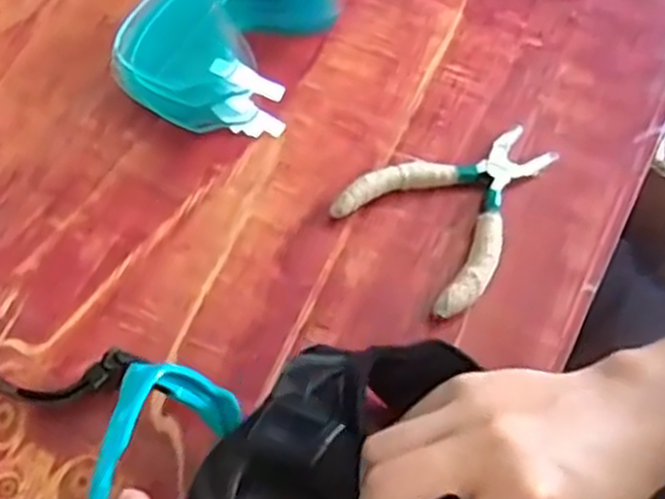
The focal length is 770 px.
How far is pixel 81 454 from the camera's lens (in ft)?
1.27

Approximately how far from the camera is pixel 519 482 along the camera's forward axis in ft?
1.01

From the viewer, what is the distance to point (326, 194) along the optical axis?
0.46 m

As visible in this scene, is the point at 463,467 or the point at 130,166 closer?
the point at 463,467

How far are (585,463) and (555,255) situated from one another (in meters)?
0.17

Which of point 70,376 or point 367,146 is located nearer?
point 70,376

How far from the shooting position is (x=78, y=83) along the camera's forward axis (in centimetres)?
48.0

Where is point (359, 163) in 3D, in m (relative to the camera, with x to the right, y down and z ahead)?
(0.015, -0.053, 0.475)

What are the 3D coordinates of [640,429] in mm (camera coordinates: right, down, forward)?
(122, 72, 340)

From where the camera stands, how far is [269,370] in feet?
1.38

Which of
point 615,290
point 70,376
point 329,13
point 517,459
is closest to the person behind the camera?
point 517,459

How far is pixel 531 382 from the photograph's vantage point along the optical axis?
1.152 ft

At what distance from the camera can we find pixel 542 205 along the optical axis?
474mm

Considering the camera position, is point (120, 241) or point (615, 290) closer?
point (120, 241)

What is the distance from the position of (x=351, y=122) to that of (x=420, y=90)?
0.05 meters

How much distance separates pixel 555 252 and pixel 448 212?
63mm

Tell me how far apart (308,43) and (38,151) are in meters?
0.19

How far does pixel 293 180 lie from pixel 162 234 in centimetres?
8.6

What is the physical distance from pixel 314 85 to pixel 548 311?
19.6cm

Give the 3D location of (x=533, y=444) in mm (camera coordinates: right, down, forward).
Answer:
(74, 72, 310)

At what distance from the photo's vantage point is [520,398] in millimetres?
335

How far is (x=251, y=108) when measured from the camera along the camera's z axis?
44.3 centimetres

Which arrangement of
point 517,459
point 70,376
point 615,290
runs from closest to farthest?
point 517,459 → point 70,376 → point 615,290
